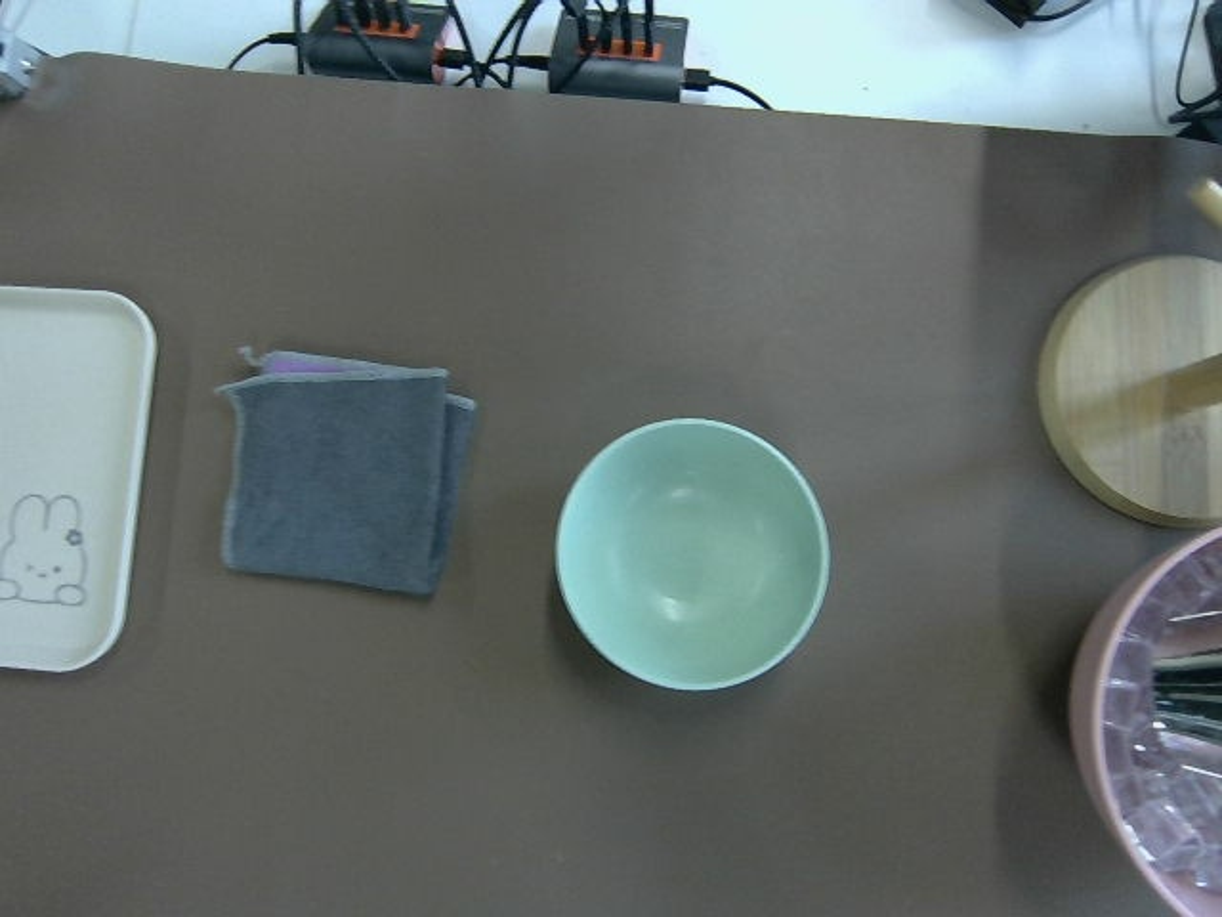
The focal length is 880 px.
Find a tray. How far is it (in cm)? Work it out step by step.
Position in the image: (79, 348)
Opposite edges: (78, 291), (78, 667)
Size in the image = 667 - 291 = 376 px
True size ~ 22.2 cm
Depth = focal length * true size / size in the image = 880 * 22.2 / 376 = 52.0 cm
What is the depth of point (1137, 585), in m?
0.393
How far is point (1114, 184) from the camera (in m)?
0.503
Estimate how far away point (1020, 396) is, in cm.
49.3
